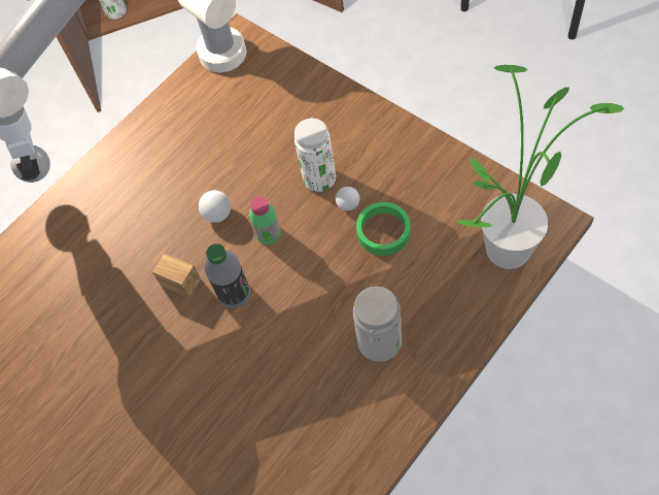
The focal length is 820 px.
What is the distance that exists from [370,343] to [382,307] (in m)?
0.076

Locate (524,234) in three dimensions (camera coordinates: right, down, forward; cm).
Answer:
(30.9, -2.0, 130.6)

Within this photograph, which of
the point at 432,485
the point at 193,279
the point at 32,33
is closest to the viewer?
the point at 32,33

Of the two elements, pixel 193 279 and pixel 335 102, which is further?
pixel 335 102

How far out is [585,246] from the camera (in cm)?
239.8

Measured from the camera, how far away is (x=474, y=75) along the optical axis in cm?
273.2

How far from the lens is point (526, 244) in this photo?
1.297m

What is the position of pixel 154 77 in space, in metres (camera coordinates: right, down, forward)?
(-0.605, -0.587, 2.855)

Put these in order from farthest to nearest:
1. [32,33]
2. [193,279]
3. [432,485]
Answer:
[432,485] → [193,279] → [32,33]

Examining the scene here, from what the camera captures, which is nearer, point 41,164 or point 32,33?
point 32,33

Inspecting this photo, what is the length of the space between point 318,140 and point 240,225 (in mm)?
225

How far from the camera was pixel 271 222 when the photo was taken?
4.571 feet

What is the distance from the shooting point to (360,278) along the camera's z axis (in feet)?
4.598

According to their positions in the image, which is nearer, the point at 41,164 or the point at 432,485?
the point at 41,164

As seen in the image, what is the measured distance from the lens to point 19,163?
4.596 feet

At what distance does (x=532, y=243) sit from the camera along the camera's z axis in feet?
4.255

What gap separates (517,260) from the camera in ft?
4.401

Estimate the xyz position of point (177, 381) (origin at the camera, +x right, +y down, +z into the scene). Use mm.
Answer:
(-248, 218, 1344)

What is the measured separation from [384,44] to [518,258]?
65.51 inches

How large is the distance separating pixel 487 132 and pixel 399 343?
1.467 metres

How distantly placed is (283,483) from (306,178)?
524 mm

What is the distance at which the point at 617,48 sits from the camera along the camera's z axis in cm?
273.0

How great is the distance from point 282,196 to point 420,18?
1.601m
